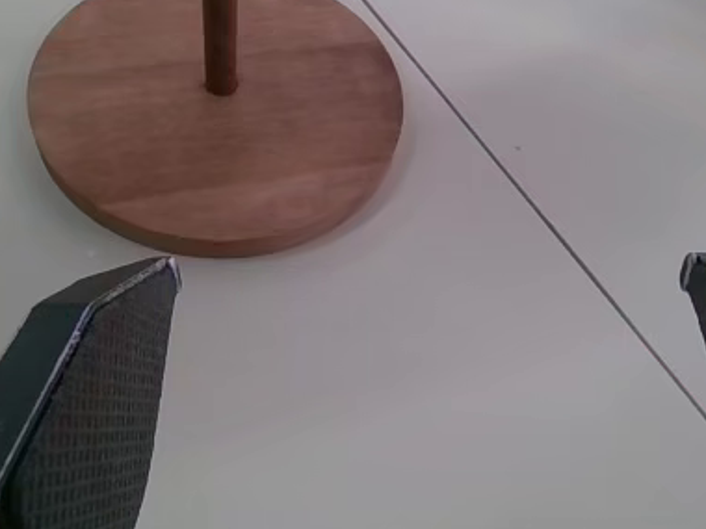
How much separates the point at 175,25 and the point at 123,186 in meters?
0.079

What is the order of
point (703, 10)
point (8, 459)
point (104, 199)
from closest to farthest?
point (8, 459), point (104, 199), point (703, 10)

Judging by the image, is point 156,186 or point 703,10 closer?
point 156,186

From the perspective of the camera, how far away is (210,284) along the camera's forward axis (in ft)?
0.767

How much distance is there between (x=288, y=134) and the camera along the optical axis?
0.857 ft

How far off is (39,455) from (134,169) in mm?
192

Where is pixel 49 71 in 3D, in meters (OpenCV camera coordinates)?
(-0.109, -0.069, 0.256)

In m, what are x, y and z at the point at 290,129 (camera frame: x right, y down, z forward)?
(-0.023, -0.049, 0.263)

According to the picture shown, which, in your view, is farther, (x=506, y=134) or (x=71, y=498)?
(x=506, y=134)

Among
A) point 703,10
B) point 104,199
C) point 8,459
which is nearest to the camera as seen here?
point 8,459

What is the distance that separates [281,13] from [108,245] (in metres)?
0.121

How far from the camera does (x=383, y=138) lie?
26.6cm

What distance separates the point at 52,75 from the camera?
0.840 feet

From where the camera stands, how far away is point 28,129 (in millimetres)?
253

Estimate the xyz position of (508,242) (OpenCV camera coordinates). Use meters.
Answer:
(0.055, -0.008, 0.265)

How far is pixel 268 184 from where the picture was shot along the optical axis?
24.9 centimetres

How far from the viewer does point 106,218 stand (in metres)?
0.232

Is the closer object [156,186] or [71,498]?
[71,498]

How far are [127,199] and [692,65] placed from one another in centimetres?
26.0

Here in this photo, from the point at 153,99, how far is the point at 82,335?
0.669 ft

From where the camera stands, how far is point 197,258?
0.238 meters

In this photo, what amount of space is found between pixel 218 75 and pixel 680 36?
227mm

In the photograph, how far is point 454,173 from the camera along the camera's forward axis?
27.9 cm
